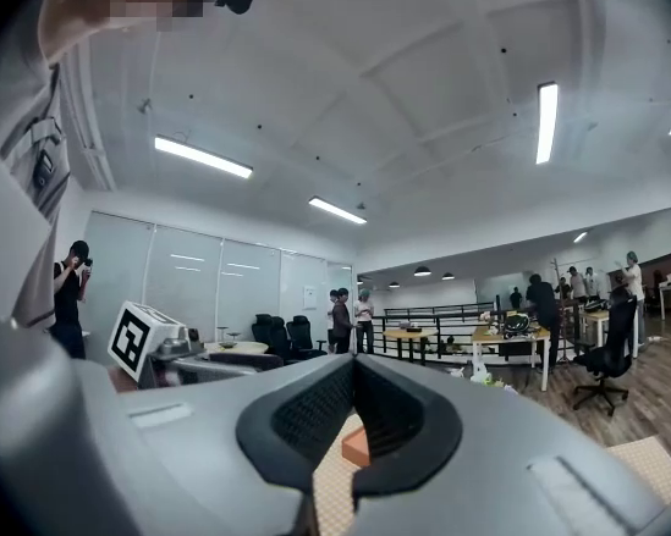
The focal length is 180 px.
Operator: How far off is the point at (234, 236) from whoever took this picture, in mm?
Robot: I'd say 3136 millimetres.
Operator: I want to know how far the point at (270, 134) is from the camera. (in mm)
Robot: Looks like 2457 millimetres.
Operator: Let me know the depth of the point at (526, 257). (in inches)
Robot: I'd say 197.2 inches.
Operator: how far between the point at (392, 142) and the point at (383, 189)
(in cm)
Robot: About 127.6 centimetres apart.
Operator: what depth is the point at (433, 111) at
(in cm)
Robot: 192.2 centimetres from the camera.
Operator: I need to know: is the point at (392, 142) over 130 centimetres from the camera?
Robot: yep
